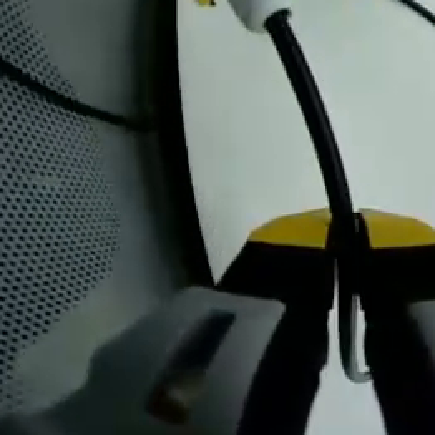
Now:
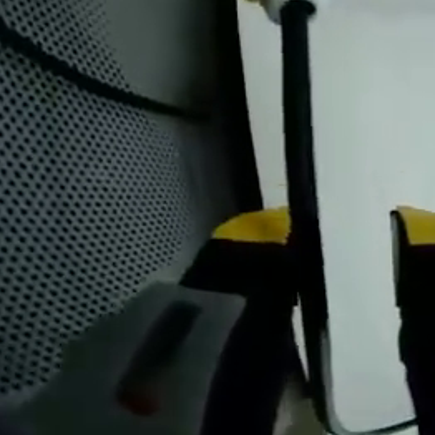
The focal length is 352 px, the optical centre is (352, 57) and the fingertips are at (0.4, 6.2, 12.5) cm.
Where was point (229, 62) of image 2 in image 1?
[166, 74]
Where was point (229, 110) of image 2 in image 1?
[163, 120]
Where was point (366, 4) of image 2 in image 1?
[310, 11]
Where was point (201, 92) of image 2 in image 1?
[136, 102]
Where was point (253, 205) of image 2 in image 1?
[188, 212]
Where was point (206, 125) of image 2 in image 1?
[144, 132]
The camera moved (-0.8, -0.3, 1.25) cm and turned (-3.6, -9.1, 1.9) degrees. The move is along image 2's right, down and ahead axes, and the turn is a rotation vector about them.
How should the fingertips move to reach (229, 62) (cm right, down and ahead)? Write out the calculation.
Same point in image 1: (166, 74)
Lens distortion: too large to triangulate
Depth by eye ≈ 20.5 cm
Right of the camera ≈ -7.5 cm
Down from the camera ≈ 0.3 cm
Offset = (right, down, depth) − fingertips = (-7.5, 0.3, 20.5) − (0.4, 6.2, 12.5) = (-7.9, -5.9, 8.0) cm
Between the fingers? no
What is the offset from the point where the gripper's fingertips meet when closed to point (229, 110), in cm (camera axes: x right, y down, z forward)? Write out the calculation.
Same point in image 1: (163, 120)
Lens distortion: too large to triangulate
Depth by eye ≈ 19.6 cm
Right of the camera ≈ -7.2 cm
Down from the camera ≈ 3.1 cm
Offset = (right, down, depth) − fingertips = (-7.2, 3.1, 19.6) − (0.4, 6.2, 12.5) = (-7.6, -3.1, 7.1) cm
Between the fingers? no
